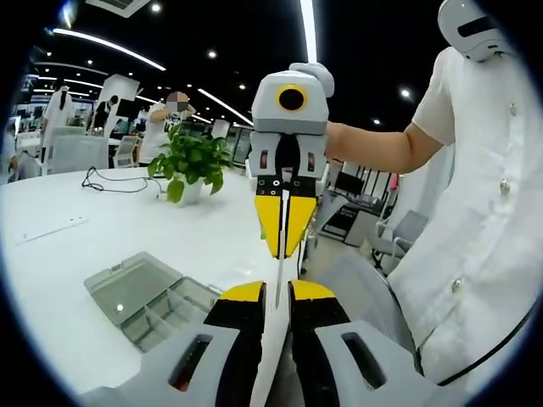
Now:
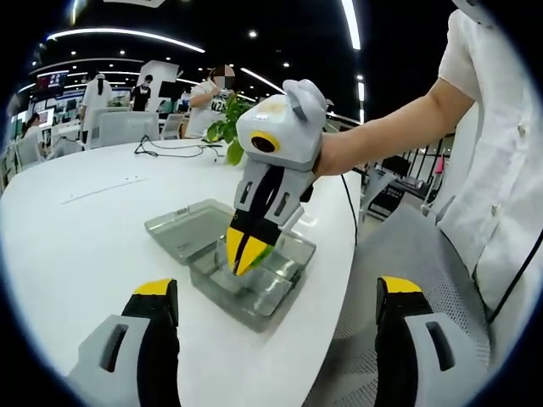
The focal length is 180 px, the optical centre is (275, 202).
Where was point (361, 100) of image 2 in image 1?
hidden
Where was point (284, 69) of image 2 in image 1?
[239, 92]
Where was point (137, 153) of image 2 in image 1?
[83, 185]
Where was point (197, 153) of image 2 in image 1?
[141, 188]
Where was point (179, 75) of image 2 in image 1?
[139, 92]
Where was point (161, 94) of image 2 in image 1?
[119, 113]
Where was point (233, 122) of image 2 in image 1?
[174, 157]
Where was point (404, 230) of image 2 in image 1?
[346, 279]
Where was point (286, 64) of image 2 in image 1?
[242, 87]
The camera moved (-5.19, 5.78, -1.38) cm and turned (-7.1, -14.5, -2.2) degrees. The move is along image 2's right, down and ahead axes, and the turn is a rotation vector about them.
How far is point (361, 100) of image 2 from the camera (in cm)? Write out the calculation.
Same point in image 1: hidden, so can't triangulate
Depth ≈ 421.2 cm
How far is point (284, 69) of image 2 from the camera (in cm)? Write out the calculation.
Same point in image 1: (239, 92)
Lens distortion: too large to triangulate
Depth ≈ 389.3 cm
